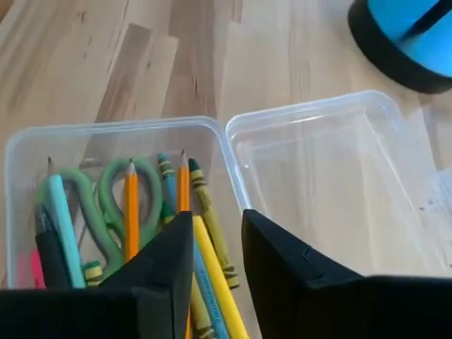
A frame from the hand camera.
Tell me how far the end effector's fingertips are from the green scissors seen at (104, 217). (Unit: cm) Round it. Reply in plain English.
Answer: Straight-line range from the fingertips to the green scissors seen at (104, 217): 9 centimeters.
How far in front of the tool tip does the lid seen at (341, 179) sit along the approach axis, ignoring sideways offset in cm? Round it. Answer in a sentence.
Answer: The approach-axis offset between the TCP and the lid seen at (341, 179) is 14 centimeters.
tool tip to the black pen seen at (56, 274), distance please
(Unit: cm) Round it. Answer in a sentence.
Answer: The gap from the gripper tips to the black pen seen at (56, 274) is around 9 centimeters.
How far the fingers are from the orange pencil seen at (131, 185) in cm? Round it. Answer in a sentence.
Answer: The gap from the gripper tips to the orange pencil seen at (131, 185) is around 9 centimeters.
How much do the fingers need to go left or right to get in line with the lid seen at (341, 179) in cm? Round it. Answer in a sentence.
Answer: The lateral move that lines the hand up with the lid seen at (341, 179) is 12 centimeters right.
